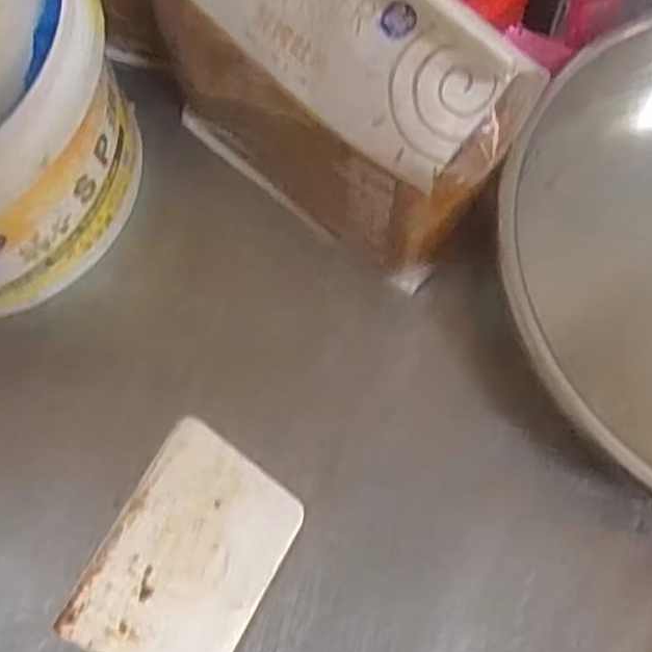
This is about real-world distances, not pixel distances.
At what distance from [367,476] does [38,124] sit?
259 mm

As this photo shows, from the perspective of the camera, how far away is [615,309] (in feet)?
2.186

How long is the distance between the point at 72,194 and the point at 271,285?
0.430 feet

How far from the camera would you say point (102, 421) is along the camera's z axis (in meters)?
0.460

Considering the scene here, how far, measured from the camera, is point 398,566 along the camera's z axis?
1.410 feet

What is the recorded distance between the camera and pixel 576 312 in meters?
0.688

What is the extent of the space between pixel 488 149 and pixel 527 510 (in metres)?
0.210

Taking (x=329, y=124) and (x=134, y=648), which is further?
(x=134, y=648)

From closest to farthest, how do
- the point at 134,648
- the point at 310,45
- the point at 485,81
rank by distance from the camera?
the point at 485,81 → the point at 310,45 → the point at 134,648

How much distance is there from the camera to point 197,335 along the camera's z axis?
1.555 ft

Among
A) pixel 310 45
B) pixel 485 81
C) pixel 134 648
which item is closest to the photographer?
pixel 485 81

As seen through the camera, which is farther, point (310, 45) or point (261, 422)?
point (261, 422)

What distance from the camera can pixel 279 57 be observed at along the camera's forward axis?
364mm

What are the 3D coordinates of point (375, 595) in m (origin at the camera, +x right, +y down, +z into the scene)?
(0.029, 0.149, 0.426)

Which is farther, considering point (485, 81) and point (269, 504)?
point (269, 504)

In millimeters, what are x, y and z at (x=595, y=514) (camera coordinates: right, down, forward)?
(157, 108, 429)

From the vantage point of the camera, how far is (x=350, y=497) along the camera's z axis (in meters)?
0.441

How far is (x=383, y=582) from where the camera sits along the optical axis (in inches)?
16.85

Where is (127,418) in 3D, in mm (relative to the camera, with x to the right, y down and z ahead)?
(-117, 54, 459)

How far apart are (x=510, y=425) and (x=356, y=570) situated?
12.3cm

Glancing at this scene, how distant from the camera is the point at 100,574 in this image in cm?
43.5

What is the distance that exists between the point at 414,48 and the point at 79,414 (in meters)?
0.294

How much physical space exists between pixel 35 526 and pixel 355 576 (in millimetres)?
184
